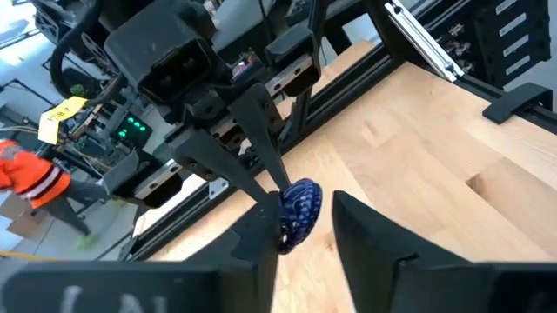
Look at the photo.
Which one is closer to the lens, the spot at (468,76) or the spot at (32,92), in this image?
A. the spot at (468,76) B. the spot at (32,92)

A.

is the spot at (143,56) further away than 300 millimeters from cam
A. No B. Yes

A.

Who's farther from the camera here, the spot at (102,141) or the spot at (171,25)?
A. the spot at (102,141) B. the spot at (171,25)

A.

Which is the more distant of the spot at (335,83) and the spot at (285,71)?
A. the spot at (285,71) B. the spot at (335,83)

B.

Measure the straight-line distance from the spot at (32,92) to the spot at (171,25).
A. 3569 millimeters B. 5814 millimeters

B.

